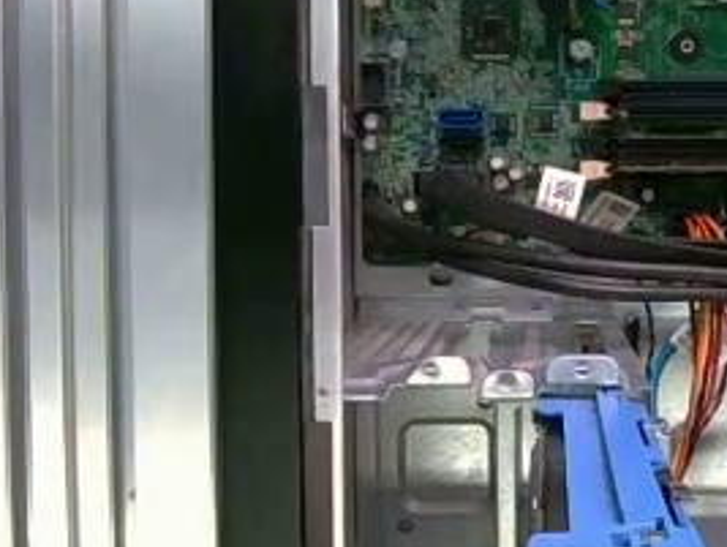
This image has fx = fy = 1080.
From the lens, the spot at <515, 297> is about 40.0 centimeters away.
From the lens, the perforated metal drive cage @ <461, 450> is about 41.3 centimeters away.
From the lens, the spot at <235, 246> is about 24.5 centimeters away.
